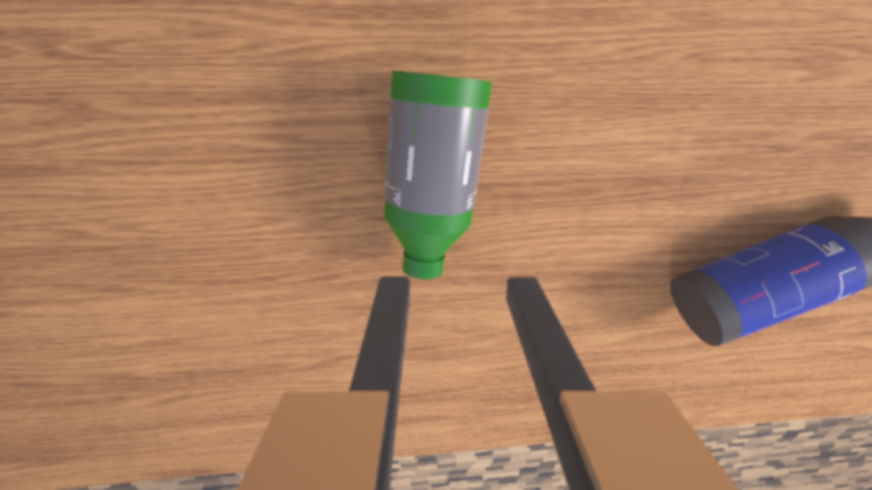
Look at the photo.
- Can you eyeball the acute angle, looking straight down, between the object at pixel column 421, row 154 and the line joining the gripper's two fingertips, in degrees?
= 84
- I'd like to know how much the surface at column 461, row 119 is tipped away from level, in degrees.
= 20
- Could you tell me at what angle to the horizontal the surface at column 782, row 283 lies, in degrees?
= 36
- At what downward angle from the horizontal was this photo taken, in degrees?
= 66
